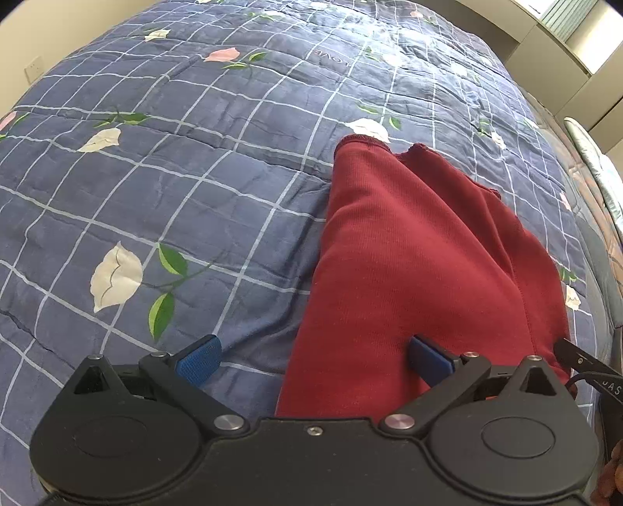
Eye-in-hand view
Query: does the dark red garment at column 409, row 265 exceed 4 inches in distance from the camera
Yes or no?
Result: yes
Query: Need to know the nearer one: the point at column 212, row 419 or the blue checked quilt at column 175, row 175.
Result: the point at column 212, row 419
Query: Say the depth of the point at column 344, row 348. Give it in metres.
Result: about 0.137 metres
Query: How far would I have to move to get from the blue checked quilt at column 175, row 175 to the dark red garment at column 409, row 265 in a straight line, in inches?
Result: about 7.9 inches
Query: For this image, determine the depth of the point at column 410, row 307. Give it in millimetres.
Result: about 154 millimetres
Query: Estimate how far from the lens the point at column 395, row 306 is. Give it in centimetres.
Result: about 15.2 centimetres
